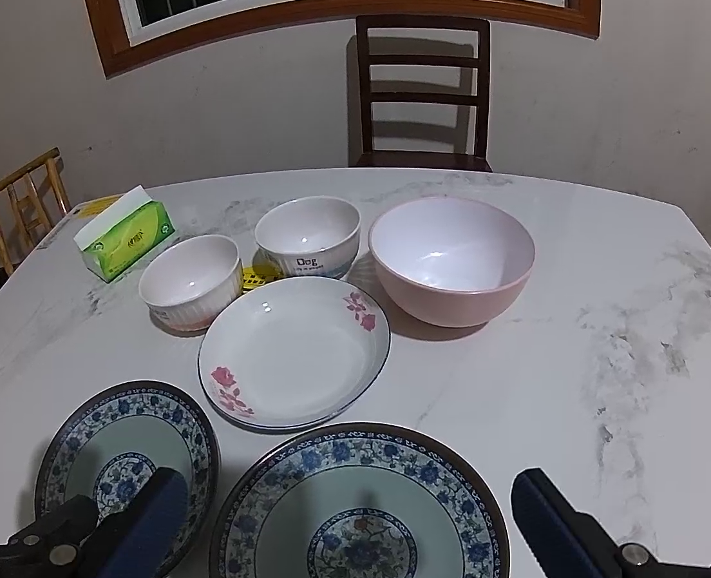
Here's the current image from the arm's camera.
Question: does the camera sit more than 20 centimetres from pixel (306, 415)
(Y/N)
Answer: Y

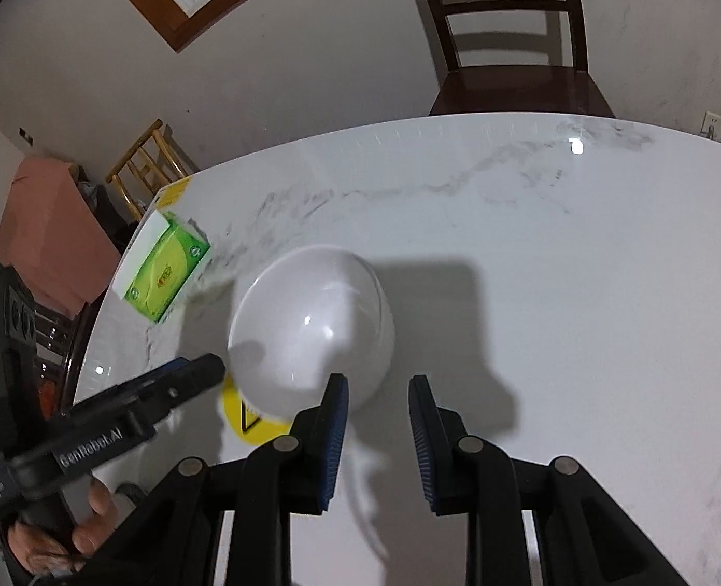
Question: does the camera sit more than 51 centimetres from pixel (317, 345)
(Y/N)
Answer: N

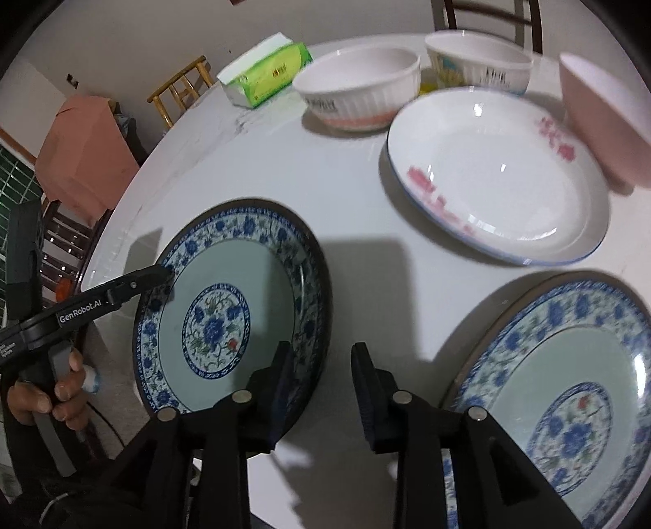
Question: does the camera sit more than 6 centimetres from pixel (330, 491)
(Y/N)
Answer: Y

